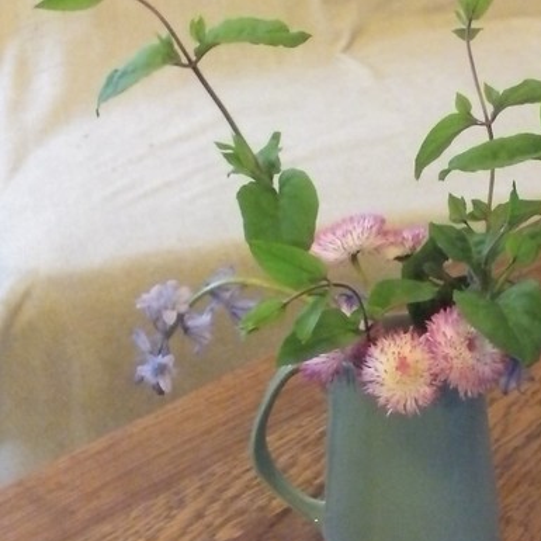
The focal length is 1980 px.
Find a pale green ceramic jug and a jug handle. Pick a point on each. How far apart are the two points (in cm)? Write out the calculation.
Pale green ceramic jug: at (399, 505), depth ≈ 109.9 cm
Jug handle: at (267, 460), depth ≈ 114.4 cm
Difference in the image plane ≈ 8.0 cm
Depth difference = 114.4 - 109.9 = 4.5 cm
Distance = √(difference in the image plane² + depth difference²) = √(8.0² + 4.5²) = 9.2 cm
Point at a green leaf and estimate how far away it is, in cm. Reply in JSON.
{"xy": [506, 153], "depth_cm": 104.9}
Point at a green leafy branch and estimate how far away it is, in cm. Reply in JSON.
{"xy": [167, 41], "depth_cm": 105.1}
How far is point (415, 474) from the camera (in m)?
1.094
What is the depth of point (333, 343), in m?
1.051
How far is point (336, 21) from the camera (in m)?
2.310
